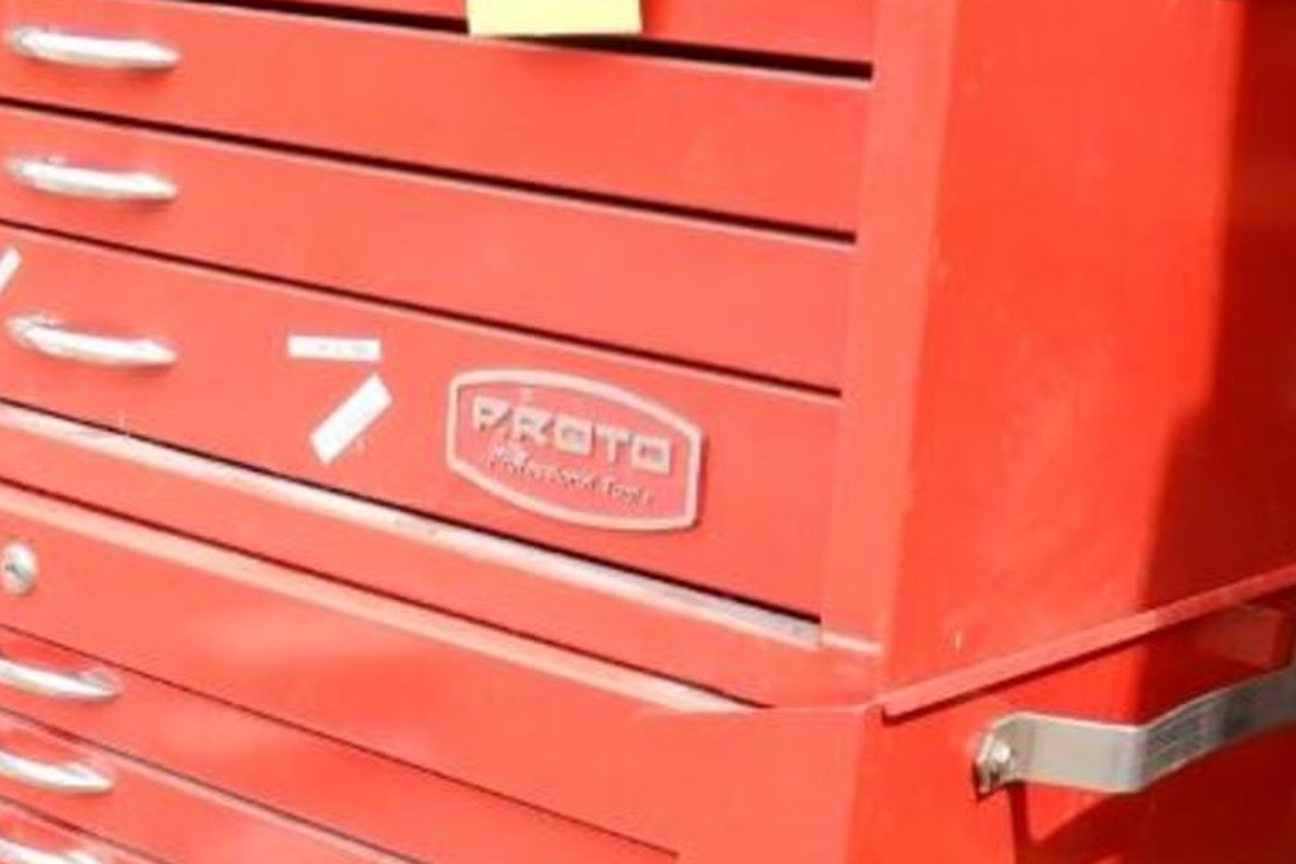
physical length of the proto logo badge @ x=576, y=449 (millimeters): 100
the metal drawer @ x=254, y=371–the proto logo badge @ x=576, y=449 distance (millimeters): 166
